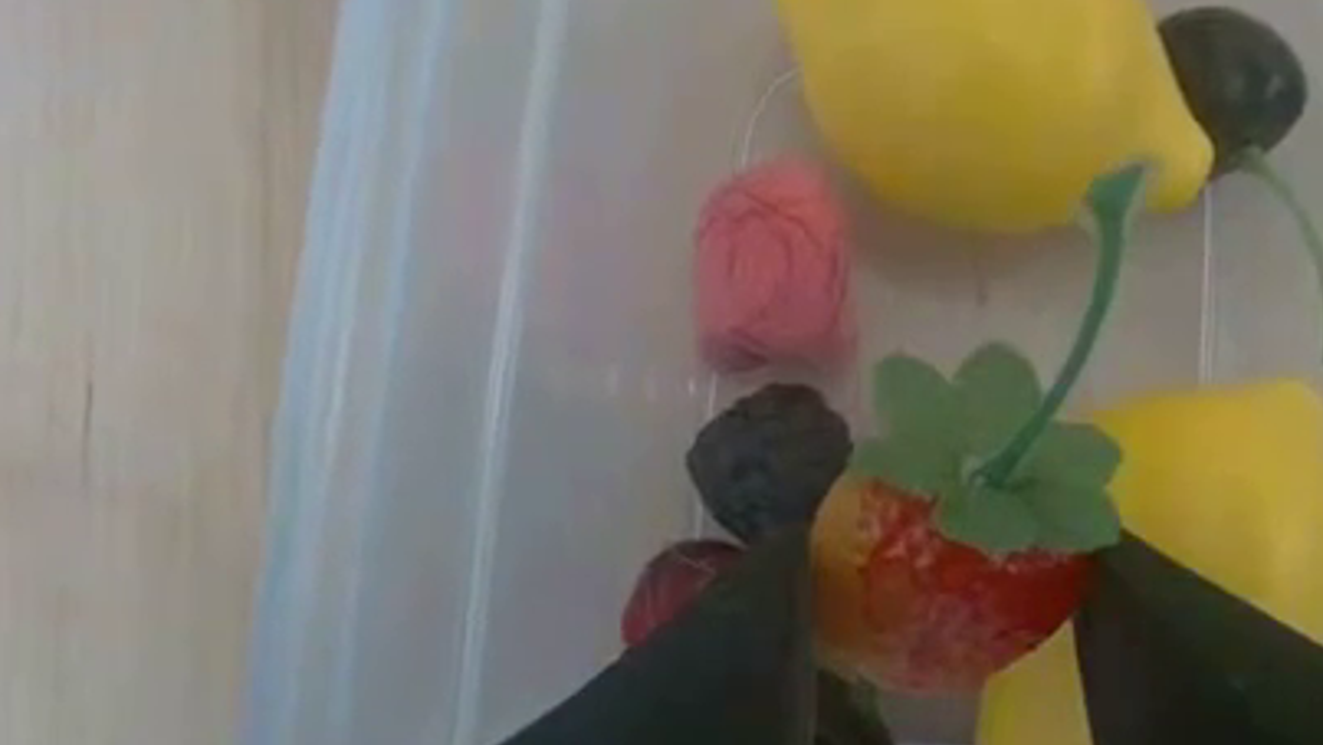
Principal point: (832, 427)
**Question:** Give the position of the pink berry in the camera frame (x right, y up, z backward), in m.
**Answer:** -0.007, 0.021, -0.145

